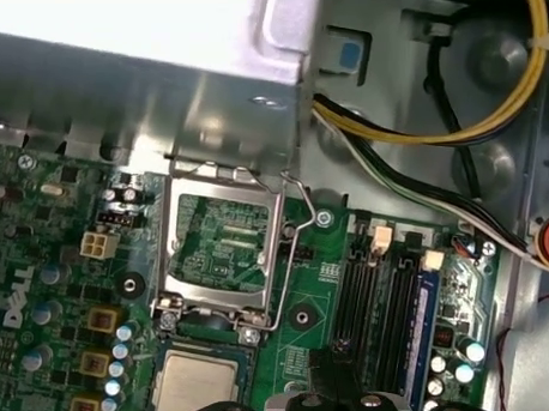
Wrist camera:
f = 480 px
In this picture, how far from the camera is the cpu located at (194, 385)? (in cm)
around 20.1 centimeters
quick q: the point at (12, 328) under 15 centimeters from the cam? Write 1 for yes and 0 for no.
0
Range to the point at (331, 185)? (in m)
around 0.217 meters
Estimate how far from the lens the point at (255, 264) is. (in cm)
around 20.8 centimeters
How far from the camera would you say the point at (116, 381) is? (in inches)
around 7.9 inches
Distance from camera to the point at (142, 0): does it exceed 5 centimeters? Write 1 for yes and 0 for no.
1
